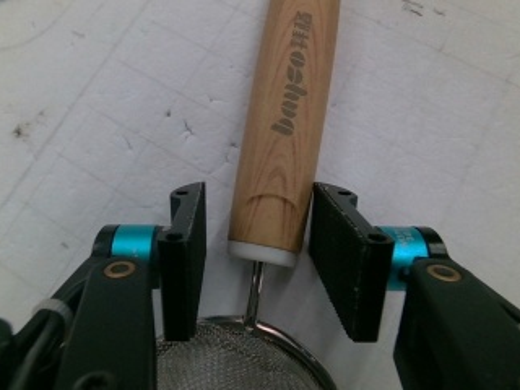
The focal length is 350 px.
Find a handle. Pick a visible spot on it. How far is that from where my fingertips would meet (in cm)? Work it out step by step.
Where the fingertips would meet: at (256, 218), depth ~ 11.4 cm
Handle: at (291, 98), depth ~ 10.6 cm
Ahead = object depth - fingertip depth = 10.6 - 11.4 = -0.8 cm
Right of the fingertips ~ 1.0 cm
Down from the fingertips ~ -3.7 cm
Total distance = sqrt(ahead**2 + right**2 + down**2) = sqrt((-0.8)**2 + 1.0**2 + (-3.7)**2) = 3.9 cm
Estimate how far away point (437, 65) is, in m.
0.123
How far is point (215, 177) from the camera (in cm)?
11.8
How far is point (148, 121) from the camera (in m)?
0.124
